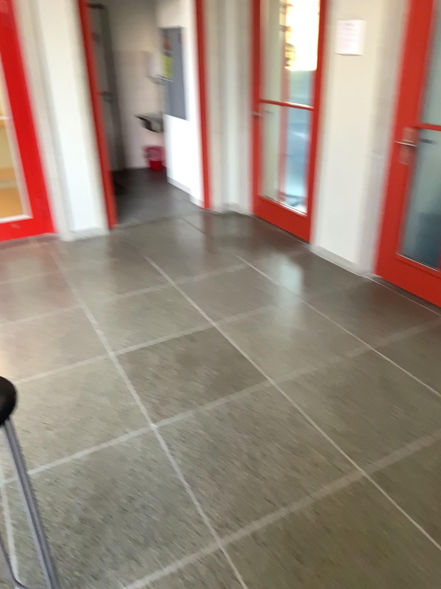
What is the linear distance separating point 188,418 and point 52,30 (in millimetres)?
3283

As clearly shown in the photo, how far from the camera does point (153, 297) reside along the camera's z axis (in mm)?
3498

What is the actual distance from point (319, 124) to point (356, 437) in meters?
2.58

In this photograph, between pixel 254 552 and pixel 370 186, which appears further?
pixel 370 186

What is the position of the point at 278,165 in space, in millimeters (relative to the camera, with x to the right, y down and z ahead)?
(551, -1237, 4781)

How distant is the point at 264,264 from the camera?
13.0ft

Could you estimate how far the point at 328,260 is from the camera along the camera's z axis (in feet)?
13.1

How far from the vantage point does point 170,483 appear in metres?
2.03

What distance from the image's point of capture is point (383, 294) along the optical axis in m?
3.45

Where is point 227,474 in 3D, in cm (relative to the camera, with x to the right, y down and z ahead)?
(3, 76, 206)

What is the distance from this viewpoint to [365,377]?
263 centimetres

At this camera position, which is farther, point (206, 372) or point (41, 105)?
point (41, 105)

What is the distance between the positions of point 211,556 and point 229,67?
4.23 meters

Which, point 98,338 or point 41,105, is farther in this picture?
point 41,105

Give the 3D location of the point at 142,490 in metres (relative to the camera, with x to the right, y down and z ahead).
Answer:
(-0.32, 0.80, 2.00)

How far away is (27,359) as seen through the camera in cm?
285

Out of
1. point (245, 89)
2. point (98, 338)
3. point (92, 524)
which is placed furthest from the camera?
point (245, 89)

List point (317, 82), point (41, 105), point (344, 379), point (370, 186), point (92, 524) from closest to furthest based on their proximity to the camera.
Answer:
point (92, 524)
point (344, 379)
point (370, 186)
point (317, 82)
point (41, 105)

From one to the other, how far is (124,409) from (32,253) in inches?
94.2

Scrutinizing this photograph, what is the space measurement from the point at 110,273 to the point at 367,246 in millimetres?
1975

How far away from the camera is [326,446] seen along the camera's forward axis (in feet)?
7.18

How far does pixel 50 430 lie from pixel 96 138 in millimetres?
2910

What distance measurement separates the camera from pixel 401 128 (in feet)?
10.5
